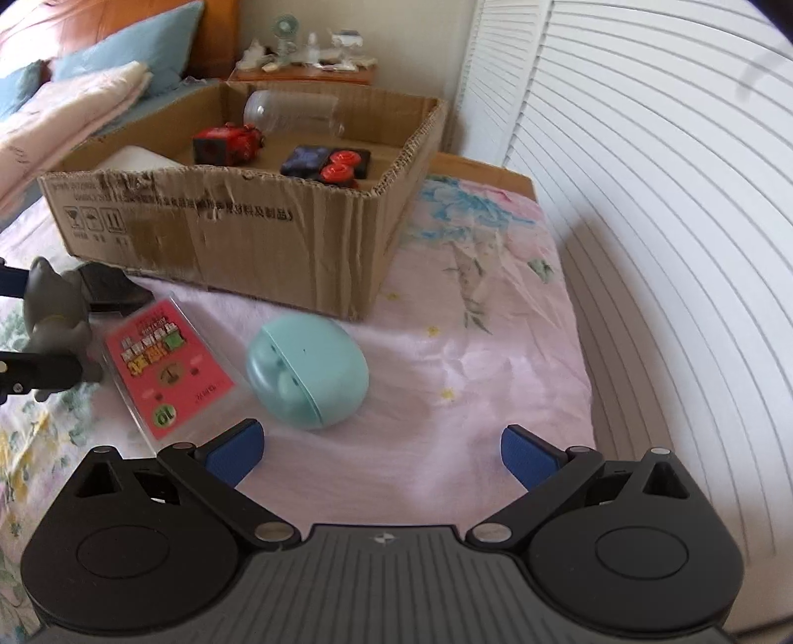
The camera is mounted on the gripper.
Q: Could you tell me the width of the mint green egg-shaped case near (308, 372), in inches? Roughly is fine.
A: Close to 2 inches.
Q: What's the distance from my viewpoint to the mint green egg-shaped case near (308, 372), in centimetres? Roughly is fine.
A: About 15 centimetres.
